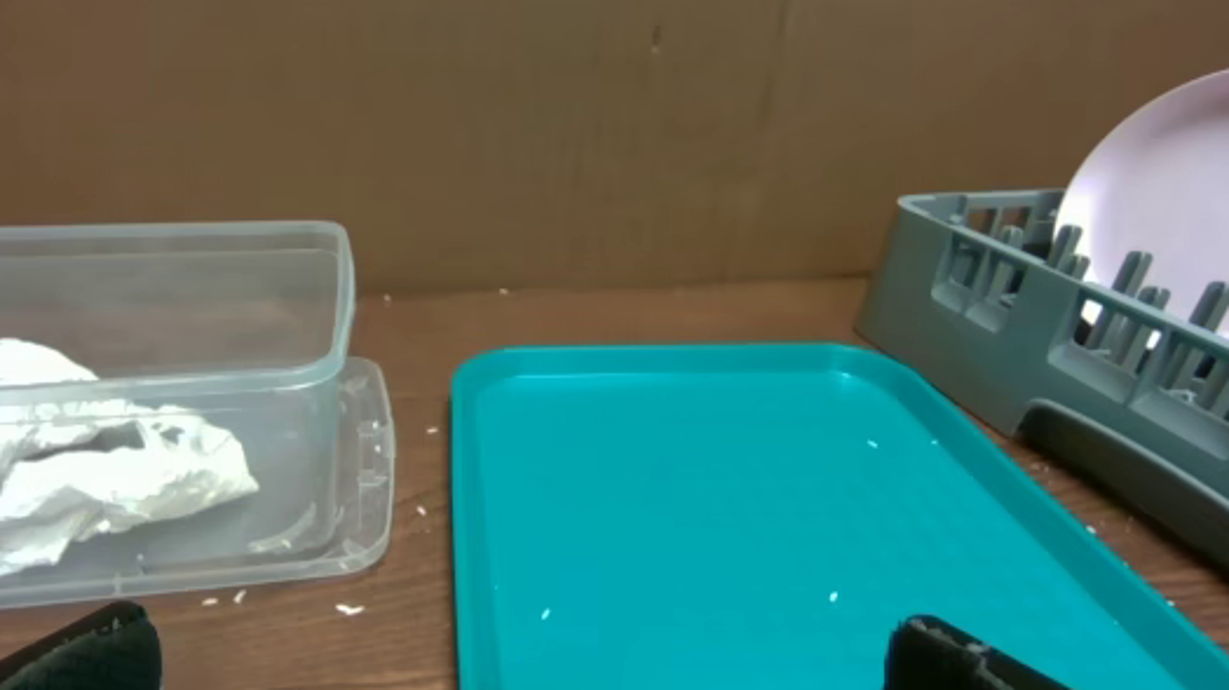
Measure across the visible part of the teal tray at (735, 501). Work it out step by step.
Actual size ≈ 30.6 cm
Edges: (456, 570), (1126, 570)
Apparent size = 1126 - 456 = 670 px
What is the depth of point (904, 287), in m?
0.550
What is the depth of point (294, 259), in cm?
42.7
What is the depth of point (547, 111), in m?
0.570
